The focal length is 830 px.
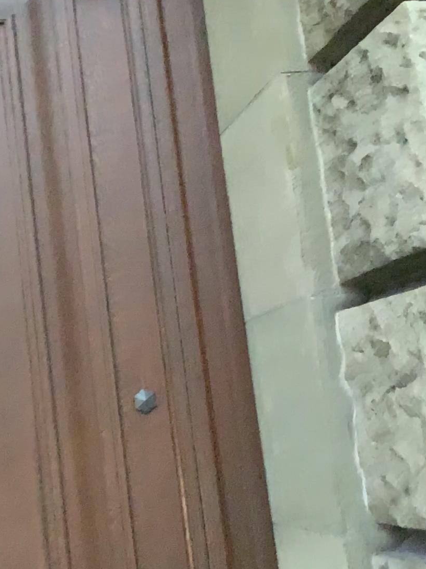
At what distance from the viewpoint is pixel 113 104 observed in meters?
2.21

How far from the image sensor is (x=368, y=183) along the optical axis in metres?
1.66

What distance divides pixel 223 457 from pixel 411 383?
663mm

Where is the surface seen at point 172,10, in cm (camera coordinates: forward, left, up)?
(227, 11, 74)

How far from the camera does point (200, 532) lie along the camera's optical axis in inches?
80.7

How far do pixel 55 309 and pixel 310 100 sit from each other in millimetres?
790

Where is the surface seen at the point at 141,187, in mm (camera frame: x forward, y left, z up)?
(2187, 188, 255)

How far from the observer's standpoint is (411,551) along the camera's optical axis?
5.44ft

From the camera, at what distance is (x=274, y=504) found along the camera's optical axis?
81.2 inches

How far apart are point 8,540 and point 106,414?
381 mm

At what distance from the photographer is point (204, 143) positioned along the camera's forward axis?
2232 mm

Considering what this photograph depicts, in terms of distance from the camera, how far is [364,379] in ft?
5.62

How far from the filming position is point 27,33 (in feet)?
7.22

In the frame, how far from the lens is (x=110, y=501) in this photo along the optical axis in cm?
203

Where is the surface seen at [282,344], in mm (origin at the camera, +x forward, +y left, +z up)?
(1970, -162, -140)
